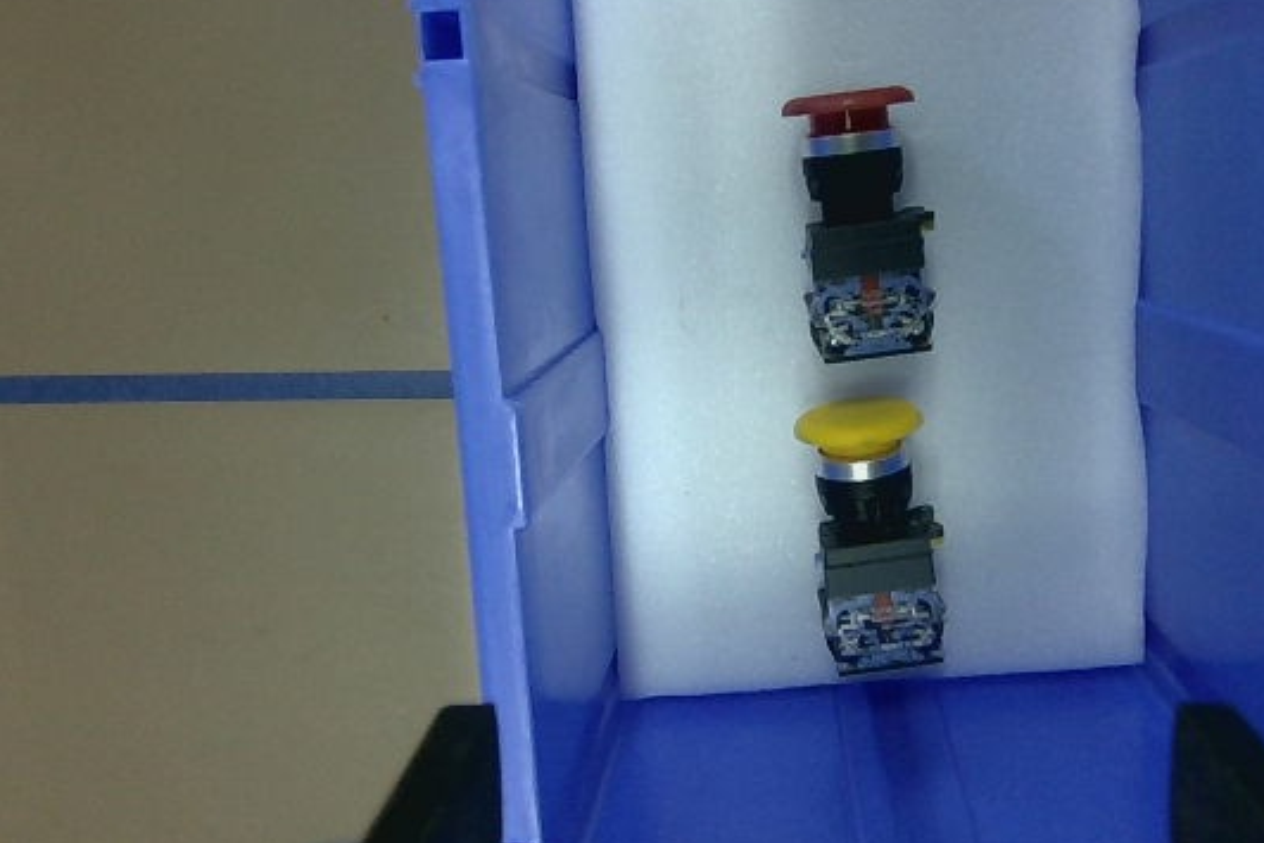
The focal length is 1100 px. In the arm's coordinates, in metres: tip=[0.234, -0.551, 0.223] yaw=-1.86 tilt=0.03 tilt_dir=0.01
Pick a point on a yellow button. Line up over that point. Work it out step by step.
Yellow button: at (851, 430)
Going straight down, the gripper lands at: (810, 467)
Gap right in the image ≈ 0.013 m
Gap up in the image ≈ 0.013 m
Image right, in the arm's axes = (cos(yaw), sin(yaw)) = (cos(-1.86), sin(-1.86)) = (-0.285, -0.958)
Image up, in the arm's axes = (-sin(yaw), cos(yaw)) = (0.958, -0.285)
Move = gap right × image right + gap up × image up = 0.013 × (-0.285, -0.958) + 0.013 × (0.958, -0.285) = (0.009, -0.016) m
Target = tip + move = (0.234, -0.551) + (0.009, -0.016) = (0.243, -0.567) m
Distance to move = √(0.009² + (-0.016)²) = 0.018 m
Lined up already (within 0.02 m)? 0.018 < 0.02, so yes
